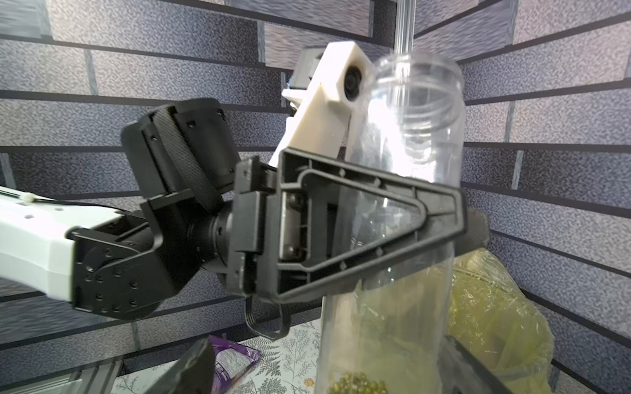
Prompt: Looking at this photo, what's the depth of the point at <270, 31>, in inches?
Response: 22.8 in, roughly.

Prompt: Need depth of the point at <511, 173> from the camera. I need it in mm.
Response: The camera is 505 mm from the point at <511, 173>.

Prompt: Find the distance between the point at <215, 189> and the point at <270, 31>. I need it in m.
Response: Around 0.510 m, point to point.

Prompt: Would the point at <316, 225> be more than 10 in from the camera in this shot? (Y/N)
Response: N.

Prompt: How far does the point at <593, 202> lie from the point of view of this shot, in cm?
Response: Somewhere near 39.7 cm.

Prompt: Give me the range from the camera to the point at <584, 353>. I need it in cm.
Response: About 41.4 cm.

